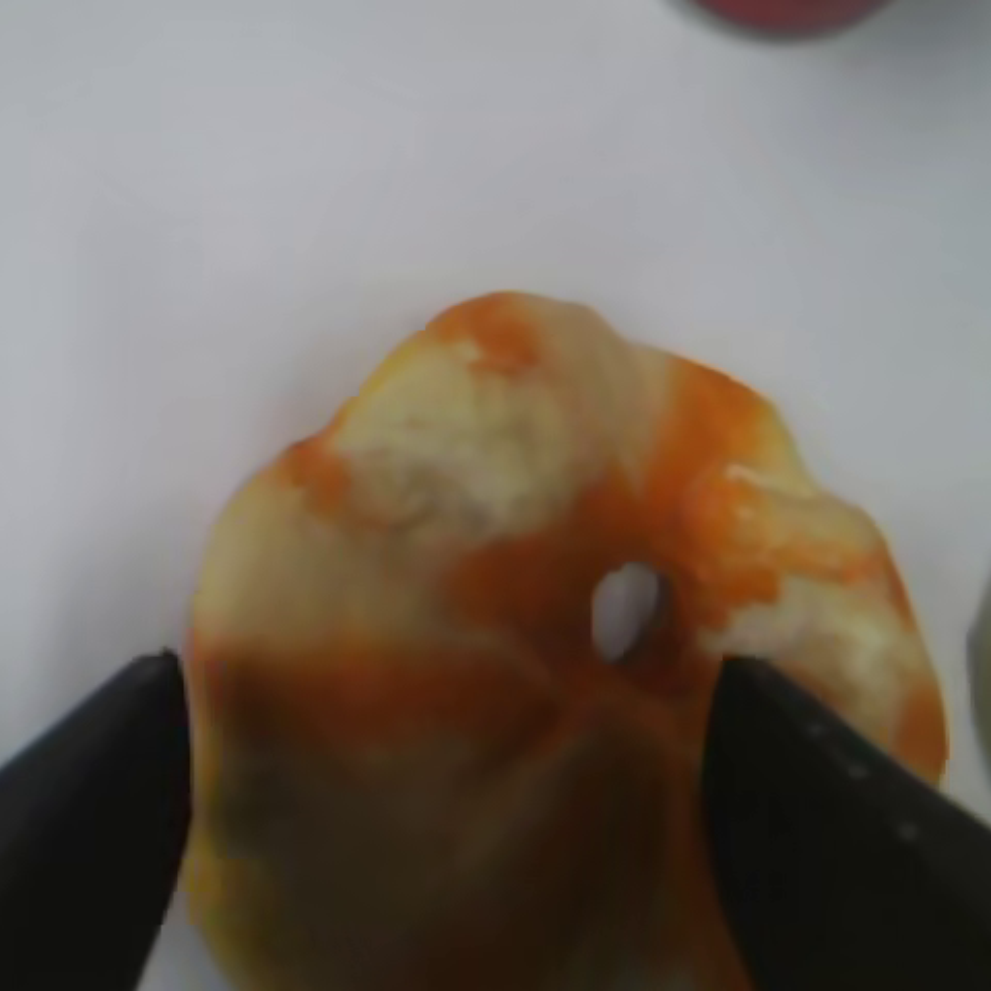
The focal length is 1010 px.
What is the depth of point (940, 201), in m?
0.153
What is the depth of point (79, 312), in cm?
14.1
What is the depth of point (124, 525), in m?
0.144
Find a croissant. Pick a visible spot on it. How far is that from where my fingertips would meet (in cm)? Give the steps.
Where the fingertips would meet: at (449, 741), depth ≈ 12.0 cm
Croissant: at (552, 622), depth ≈ 12.4 cm
Forward = object depth - fingertip depth = 12.4 - 12.0 = 0.4 cm
Right of the fingertips ≈ 1.3 cm
Down from the fingertips ≈ -1.3 cm
Total distance = sqrt(forward^2 + right^2 + down^2) = sqrt(0.4^2 + 1.3^2 + (-1.3)^2) = 1.9 cm
